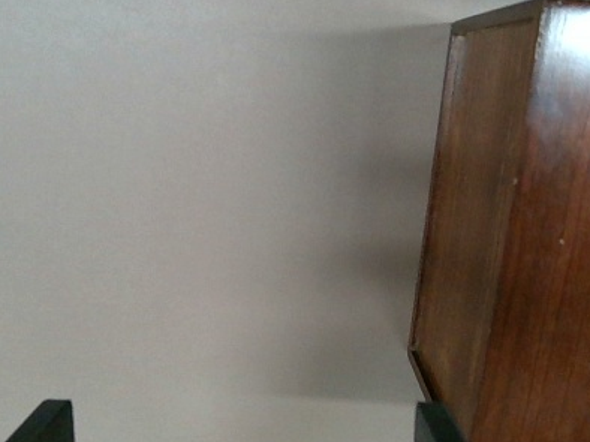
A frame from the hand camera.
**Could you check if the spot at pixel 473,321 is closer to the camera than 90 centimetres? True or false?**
True

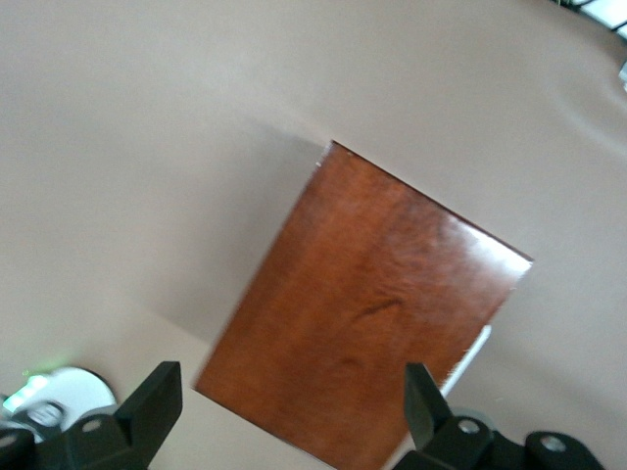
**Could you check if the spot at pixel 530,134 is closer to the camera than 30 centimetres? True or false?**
False

